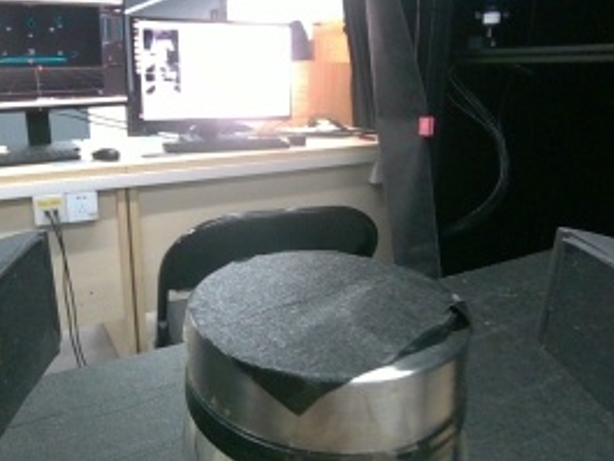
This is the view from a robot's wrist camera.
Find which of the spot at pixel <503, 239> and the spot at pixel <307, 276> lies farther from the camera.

The spot at pixel <503, 239>, it's more distant.

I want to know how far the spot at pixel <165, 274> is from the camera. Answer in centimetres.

88.1 cm.

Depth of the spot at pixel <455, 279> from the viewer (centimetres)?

Approximately 38.6 cm.

